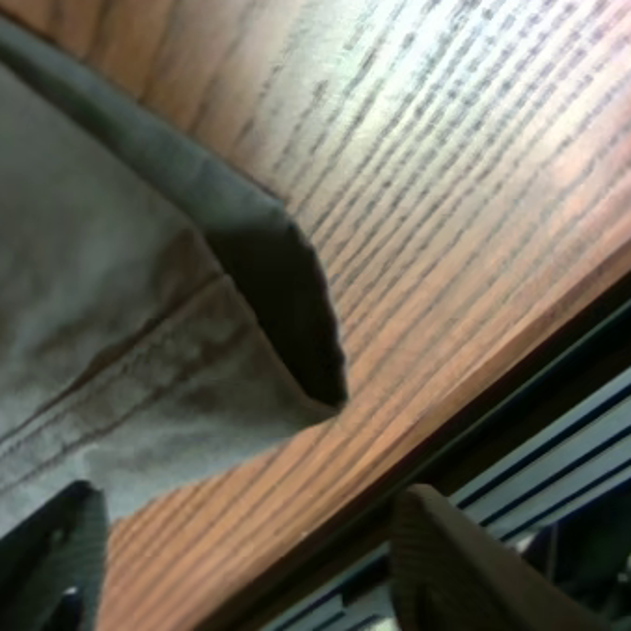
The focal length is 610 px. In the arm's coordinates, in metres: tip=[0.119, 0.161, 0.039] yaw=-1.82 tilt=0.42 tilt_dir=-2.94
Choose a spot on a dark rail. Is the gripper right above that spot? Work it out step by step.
Dark rail: pixel (626, 425)
Where the gripper would land: (209, 323)
Offset right in the picture ≈ 0.111 m
Offset up in the picture ≈ -0.051 m
Picture right, in the arm's axes = (cos(yaw), sin(yaw)) = (cos(-1.82), sin(-1.82)) = (-0.247, -0.969)
Picture up, in the arm's axes = (-sin(yaw), cos(yaw)) = (0.969, -0.247)
Move = offset right × picture right + offset up × picture up = 0.111 × (-0.247, -0.969) + (-0.051) × (0.969, -0.247) = (-0.077, -0.095) m
New position = tip + move = (0.119, 0.161) + (-0.077, -0.095) = (0.042, 0.066) m
Distance to move = √((-0.077)² + (-0.095)²) = 0.122 m
Lined up (within 0.02 m)? 0.122 ≥ 0.02, so no
